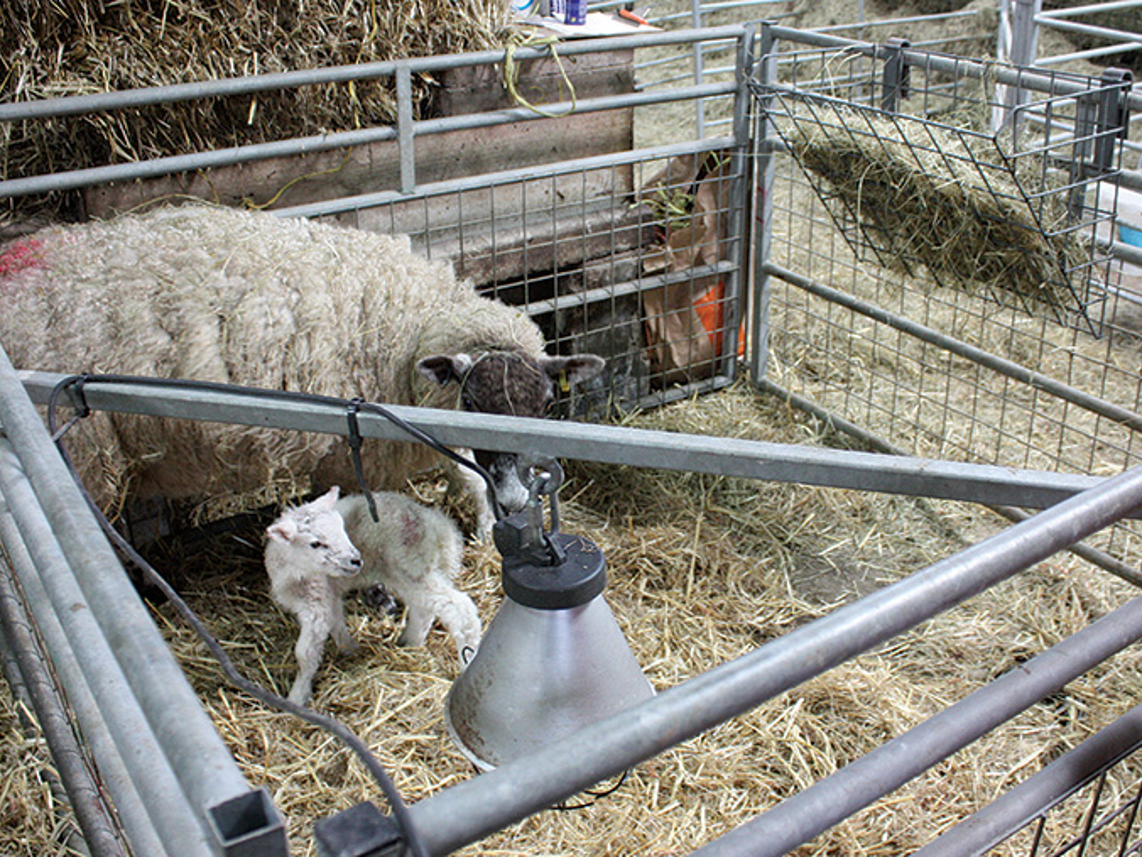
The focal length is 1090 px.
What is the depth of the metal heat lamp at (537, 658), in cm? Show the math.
Opposite edges: (503, 520), (580, 730)
Physical size ~ 29.1 cm
Size in the image = sqrt((580 - 503)**2 + (730 - 520)**2) = 224 px
Depth = focal length * physical size / size in the image = 1090 * 29.1 / 224 = 141.6 cm
